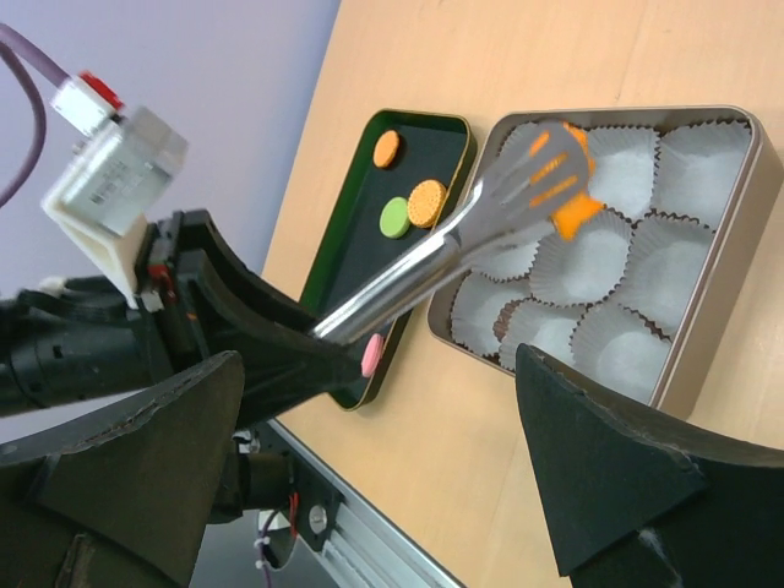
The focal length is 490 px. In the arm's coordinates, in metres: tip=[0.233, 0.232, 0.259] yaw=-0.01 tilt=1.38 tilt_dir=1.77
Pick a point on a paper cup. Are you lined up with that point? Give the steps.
Paper cup: pixel (701, 159)
Spot straight below the gripper: (670, 428)
Gap right in the picture: about 0.064 m
Gap up in the picture: about 0.146 m
Picture right, in the arm's axes = (cos(yaw), sin(yaw)) = (cos(-0.01), sin(-0.01)) = (1.000, -0.010)
Picture up, in the arm's axes = (-sin(yaw), cos(yaw)) = (0.010, 1.000)
Move = gap right * picture right + gap up * picture up = 0.064 * (1.000, -0.010) + 0.146 * (0.010, 1.000) = (0.065, 0.145) m
New position = tip + move = (0.233, 0.232) + (0.065, 0.145) = (0.298, 0.377) m
Distance to move = sqrt(0.065^2 + 0.145^2) = 0.159 m
Lined up (within 0.02 m)? 0.159 >= 0.02, so no
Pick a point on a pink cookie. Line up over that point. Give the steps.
Pink cookie: pixel (371, 355)
Spot straight below the gripper: (670, 428)
Gap right in the picture: about -0.248 m
Gap up in the picture: about 0.097 m
Picture right, in the arm's axes = (cos(yaw), sin(yaw)) = (cos(-0.01), sin(-0.01)) = (1.000, -0.010)
Picture up, in the arm's axes = (-sin(yaw), cos(yaw)) = (0.010, 1.000)
Move = gap right * picture right + gap up * picture up = -0.248 * (1.000, -0.010) + 0.097 * (0.010, 1.000) = (-0.247, 0.099) m
New position = tip + move = (0.233, 0.232) + (-0.247, 0.099) = (-0.014, 0.331) m
Distance to move = sqrt((-0.247)^2 + 0.099^2) = 0.266 m
Lined up before moving (within 0.02 m)? 0.266 >= 0.02, so no
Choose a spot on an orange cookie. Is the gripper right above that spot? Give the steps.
Orange cookie: pixel (425, 201)
Spot straight below the gripper: (670, 428)
Gap right in the picture: about -0.163 m
Gap up in the picture: about 0.234 m
Picture right, in the arm's axes = (cos(yaw), sin(yaw)) = (cos(-0.01), sin(-0.01)) = (1.000, -0.010)
Picture up, in the arm's axes = (-sin(yaw), cos(yaw)) = (0.010, 1.000)
Move = gap right * picture right + gap up * picture up = -0.163 * (1.000, -0.010) + 0.234 * (0.010, 1.000) = (-0.161, 0.236) m
New position = tip + move = (0.233, 0.232) + (-0.161, 0.236) = (0.072, 0.468) m
Distance to move = sqrt((-0.161)^2 + 0.236^2) = 0.286 m
Lined up (within 0.02 m)? 0.286 >= 0.02, so no
